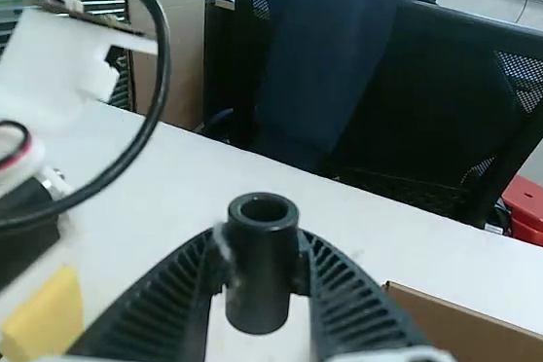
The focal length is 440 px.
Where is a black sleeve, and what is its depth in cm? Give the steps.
Pixel: (262, 261)
Endpoints: (249, 193), (275, 330)
Apparent span = √((275 − 249)² + (330 − 193)²) = 139 px
Physical span ≈ 4.1 cm
Depth = focal length × physical span / apparent span = 440 × 4.1 / 139 = 13.0 cm
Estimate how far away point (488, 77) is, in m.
0.610
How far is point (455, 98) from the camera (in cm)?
64.6
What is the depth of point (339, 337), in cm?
8.7
